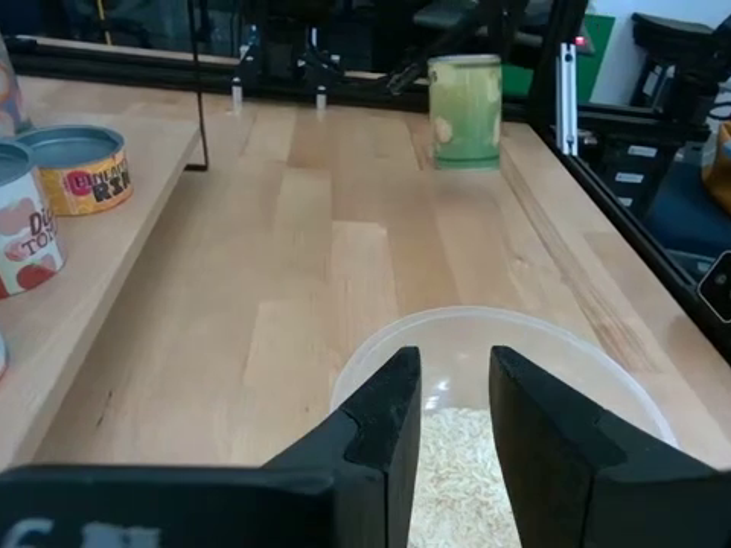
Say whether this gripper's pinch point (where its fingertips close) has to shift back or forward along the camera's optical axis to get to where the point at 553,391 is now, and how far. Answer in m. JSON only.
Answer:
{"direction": "back", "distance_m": 0.029}

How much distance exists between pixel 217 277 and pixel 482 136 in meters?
0.270

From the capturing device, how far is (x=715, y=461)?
25.9 cm

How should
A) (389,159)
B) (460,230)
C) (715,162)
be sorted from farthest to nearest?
1. (715,162)
2. (389,159)
3. (460,230)

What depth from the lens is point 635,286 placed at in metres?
0.392

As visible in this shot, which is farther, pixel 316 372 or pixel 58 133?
pixel 58 133

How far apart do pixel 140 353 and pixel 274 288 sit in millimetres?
94

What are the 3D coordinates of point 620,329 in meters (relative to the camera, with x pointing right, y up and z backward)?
(0.187, -0.041, -0.346)

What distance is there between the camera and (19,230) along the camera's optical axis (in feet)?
0.805

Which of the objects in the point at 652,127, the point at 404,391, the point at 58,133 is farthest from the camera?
the point at 652,127

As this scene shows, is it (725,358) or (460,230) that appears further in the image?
(460,230)

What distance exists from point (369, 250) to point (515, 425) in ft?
1.048

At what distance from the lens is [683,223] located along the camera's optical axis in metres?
1.105

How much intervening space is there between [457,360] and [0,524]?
0.253m

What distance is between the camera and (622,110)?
723 mm

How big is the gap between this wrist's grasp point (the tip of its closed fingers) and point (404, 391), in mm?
30

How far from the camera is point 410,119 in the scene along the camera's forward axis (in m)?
0.659

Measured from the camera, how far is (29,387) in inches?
8.37

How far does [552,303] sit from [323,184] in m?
0.242

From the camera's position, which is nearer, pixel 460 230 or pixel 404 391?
pixel 404 391

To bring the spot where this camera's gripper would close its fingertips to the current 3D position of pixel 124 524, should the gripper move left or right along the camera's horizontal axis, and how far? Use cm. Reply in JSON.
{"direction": "left", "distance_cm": 3.7}

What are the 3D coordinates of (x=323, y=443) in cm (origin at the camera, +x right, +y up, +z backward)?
(-0.5, -2.2, -6.4)

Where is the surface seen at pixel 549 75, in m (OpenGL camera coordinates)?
(0.249, 0.270, -0.650)

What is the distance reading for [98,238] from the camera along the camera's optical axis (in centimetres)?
30.3

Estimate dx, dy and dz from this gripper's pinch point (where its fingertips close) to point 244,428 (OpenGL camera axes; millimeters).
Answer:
(-80, -59, -147)

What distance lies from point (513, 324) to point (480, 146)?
0.788 ft

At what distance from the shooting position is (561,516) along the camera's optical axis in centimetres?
6.5
